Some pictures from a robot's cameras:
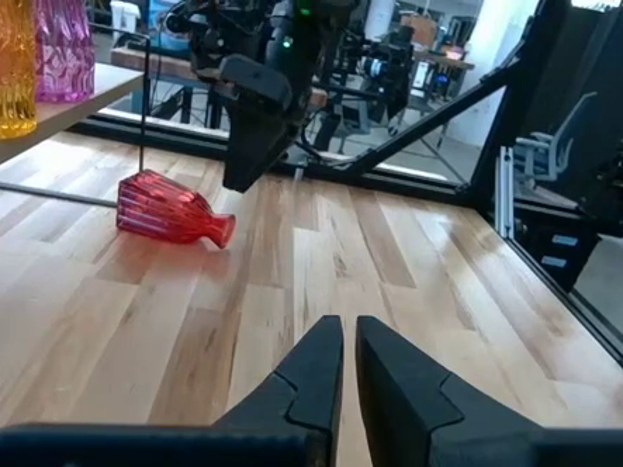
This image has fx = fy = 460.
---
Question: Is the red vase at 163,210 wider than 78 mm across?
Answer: Nope

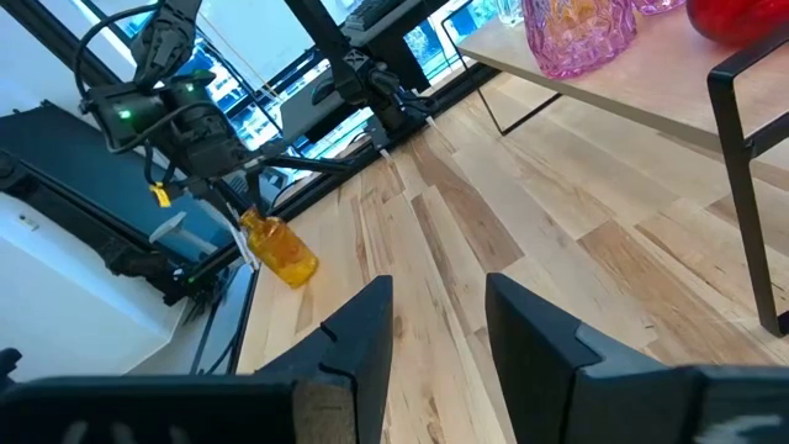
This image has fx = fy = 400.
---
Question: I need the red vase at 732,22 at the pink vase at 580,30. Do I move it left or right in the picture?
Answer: Left

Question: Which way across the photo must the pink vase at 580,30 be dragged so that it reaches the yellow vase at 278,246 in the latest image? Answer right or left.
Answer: Left

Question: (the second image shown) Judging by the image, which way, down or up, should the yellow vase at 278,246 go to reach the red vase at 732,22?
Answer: Up

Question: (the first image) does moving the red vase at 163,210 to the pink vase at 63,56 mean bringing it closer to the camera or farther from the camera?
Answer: Closer

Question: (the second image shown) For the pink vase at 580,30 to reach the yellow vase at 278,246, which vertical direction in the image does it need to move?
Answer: Down

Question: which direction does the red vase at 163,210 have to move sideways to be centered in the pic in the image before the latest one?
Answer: Right

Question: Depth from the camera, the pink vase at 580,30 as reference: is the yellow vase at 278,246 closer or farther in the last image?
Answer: Farther

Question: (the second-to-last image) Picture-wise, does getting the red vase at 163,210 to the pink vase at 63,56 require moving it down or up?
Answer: Up

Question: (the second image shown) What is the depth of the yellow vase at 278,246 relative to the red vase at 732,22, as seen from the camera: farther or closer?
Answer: Farther

